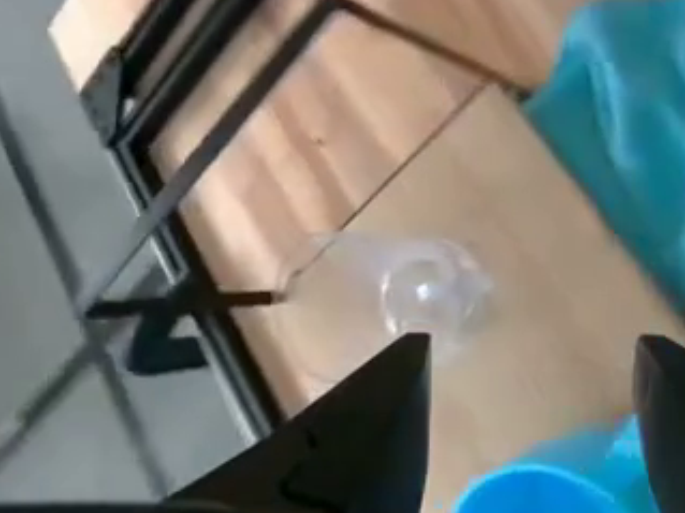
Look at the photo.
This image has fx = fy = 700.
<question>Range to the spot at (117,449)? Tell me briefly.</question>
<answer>Estimated at 221.2 cm.</answer>
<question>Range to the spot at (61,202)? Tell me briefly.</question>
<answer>Estimated at 240.1 cm.</answer>
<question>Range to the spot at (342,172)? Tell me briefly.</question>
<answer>Estimated at 49.2 cm.</answer>
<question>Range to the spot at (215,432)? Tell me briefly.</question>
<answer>Estimated at 193.6 cm.</answer>
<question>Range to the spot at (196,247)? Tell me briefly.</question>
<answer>Estimated at 58.7 cm.</answer>
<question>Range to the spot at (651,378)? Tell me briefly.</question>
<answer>Estimated at 9.1 cm.</answer>
